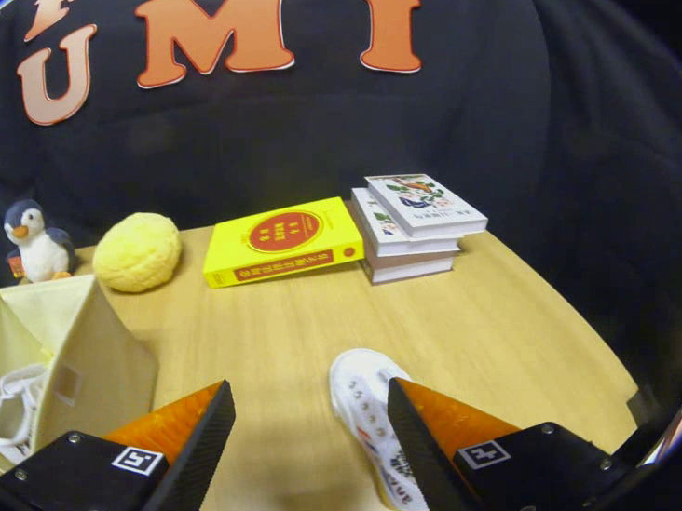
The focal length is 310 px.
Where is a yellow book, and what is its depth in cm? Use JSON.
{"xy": [286, 241], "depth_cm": 49.4}
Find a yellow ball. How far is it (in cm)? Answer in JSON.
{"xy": [137, 252], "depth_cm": 43.7}
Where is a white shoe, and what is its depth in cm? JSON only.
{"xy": [365, 369], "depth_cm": 28.5}
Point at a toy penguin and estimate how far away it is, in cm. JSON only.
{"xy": [47, 246], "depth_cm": 46.8}
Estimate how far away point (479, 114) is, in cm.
63.2
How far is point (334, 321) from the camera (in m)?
0.412
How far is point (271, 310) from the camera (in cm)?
44.0
